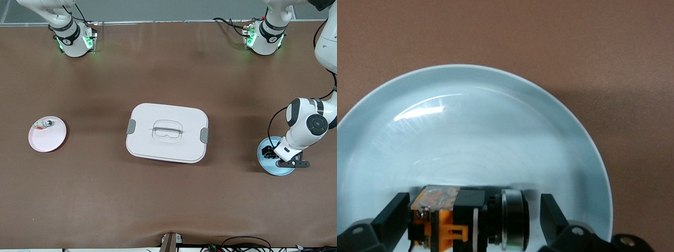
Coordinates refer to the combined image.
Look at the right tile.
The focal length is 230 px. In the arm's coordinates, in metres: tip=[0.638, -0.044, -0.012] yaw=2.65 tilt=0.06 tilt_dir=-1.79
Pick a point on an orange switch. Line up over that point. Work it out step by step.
Orange switch: pixel (466, 223)
Going straight down, the gripper lands at: (475, 206)
Error right in the picture ≈ -0.001 m
Error up in the picture ≈ 0.008 m, after correcting for the viewing angle (in raw pixels, the point is below the landing spot)
Picture right, in the arm's axes = (cos(yaw), sin(yaw)) = (cos(2.65), sin(2.65)) = (-0.882, 0.472)
Picture up, in the arm's axes = (-sin(yaw), cos(yaw)) = (-0.472, -0.882)
Move = error right × picture right + error up × picture up = -0.001 × (-0.882, 0.472) + 0.008 × (-0.472, -0.882) = (-0.003, -0.008) m
Goal = tip + move = (0.638, -0.044) + (-0.003, -0.008) = (0.635, -0.052) m
Distance to move = √((-0.003)² + (-0.008)²) = 0.009 m
Already lined up (within 0.02 m)? 0.009 < 0.02, so yes
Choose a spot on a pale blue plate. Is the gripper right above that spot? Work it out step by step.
Pale blue plate: pixel (464, 124)
Going straight down, the gripper lands at: (475, 206)
Error right in the picture ≈ -0.004 m
Error up in the picture ≈ 0.060 m
Picture right, in the arm's axes = (cos(yaw), sin(yaw)) = (cos(2.65), sin(2.65)) = (-0.882, 0.472)
Picture up, in the arm's axes = (-sin(yaw), cos(yaw)) = (-0.472, -0.882)
Move = error right × picture right + error up × picture up = -0.004 × (-0.882, 0.472) + 0.060 × (-0.472, -0.882) = (-0.025, -0.055) m
Goal = tip + move = (0.638, -0.044) + (-0.025, -0.055) = (0.613, -0.099) m
Distance to move = √((-0.025)² + (-0.055)²) = 0.060 m
Lined up (within 0.02 m)? 0.060 ≥ 0.02, so no
